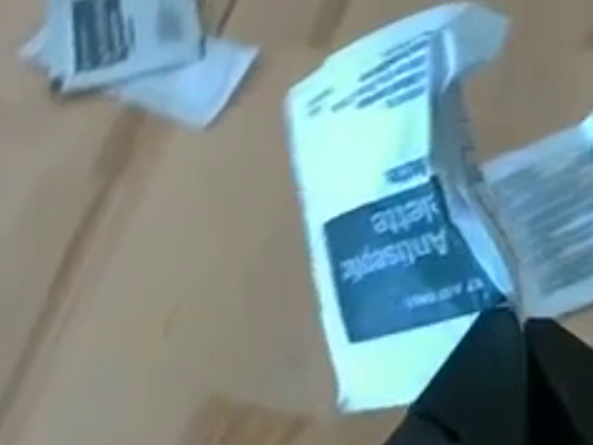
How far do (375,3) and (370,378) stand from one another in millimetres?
203

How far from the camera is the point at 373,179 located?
0.406ft

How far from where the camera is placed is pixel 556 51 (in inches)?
10.44

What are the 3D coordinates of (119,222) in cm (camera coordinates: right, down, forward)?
(-5.4, 0.0, 27.5)

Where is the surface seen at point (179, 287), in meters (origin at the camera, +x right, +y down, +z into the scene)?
(-0.033, 0.019, 0.256)

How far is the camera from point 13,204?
290mm

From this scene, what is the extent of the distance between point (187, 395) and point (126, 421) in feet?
0.057

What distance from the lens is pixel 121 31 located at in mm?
316

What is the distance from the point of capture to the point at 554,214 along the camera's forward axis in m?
0.232

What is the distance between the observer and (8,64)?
0.327 m

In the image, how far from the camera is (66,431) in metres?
0.242

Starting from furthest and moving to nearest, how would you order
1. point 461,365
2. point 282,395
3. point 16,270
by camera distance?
1. point 16,270
2. point 282,395
3. point 461,365

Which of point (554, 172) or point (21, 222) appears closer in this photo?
point (554, 172)

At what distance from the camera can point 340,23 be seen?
0.297 m

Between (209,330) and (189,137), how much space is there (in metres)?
0.073

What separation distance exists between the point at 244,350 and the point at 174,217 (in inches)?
2.13

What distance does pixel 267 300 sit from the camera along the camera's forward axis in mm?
246

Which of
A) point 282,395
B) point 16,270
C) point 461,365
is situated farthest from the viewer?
point 16,270

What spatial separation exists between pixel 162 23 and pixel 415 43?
8.12 inches

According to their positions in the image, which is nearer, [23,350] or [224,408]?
[224,408]

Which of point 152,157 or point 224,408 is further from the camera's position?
point 152,157

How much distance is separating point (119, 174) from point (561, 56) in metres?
0.153

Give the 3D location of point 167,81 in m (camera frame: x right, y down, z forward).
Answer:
(-0.044, -0.050, 0.301)
